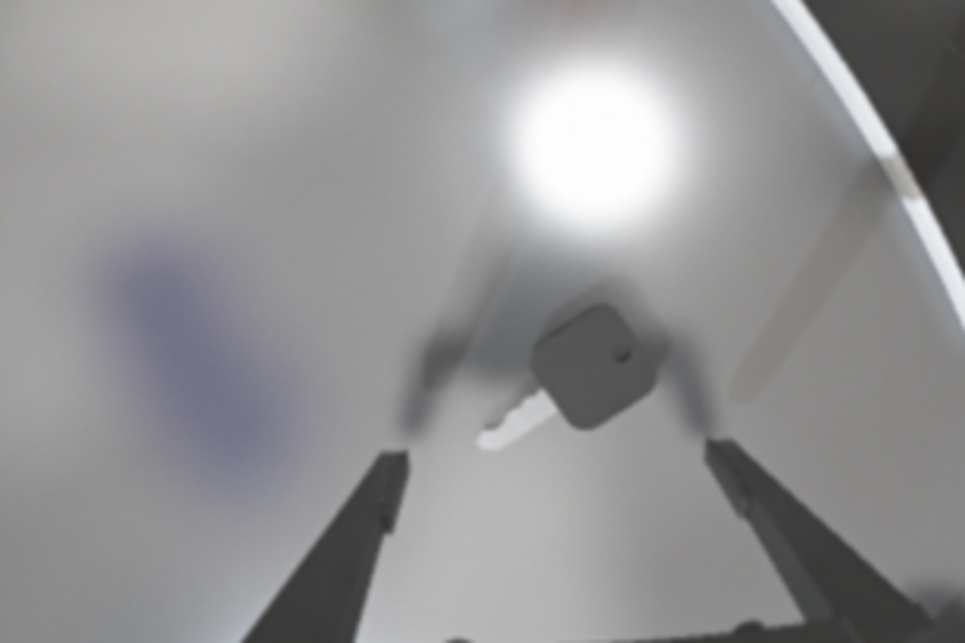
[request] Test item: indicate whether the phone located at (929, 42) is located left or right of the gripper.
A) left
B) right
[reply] B) right
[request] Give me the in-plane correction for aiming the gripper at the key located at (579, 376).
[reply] Right 4 millimeters / up 17 millimeters
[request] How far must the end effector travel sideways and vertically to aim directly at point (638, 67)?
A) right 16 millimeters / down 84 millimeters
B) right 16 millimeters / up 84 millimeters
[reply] B) right 16 millimeters / up 84 millimeters
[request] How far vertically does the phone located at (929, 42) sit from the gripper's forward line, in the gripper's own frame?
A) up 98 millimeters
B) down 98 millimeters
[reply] A) up 98 millimeters
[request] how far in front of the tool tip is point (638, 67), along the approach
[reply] 8 millimeters
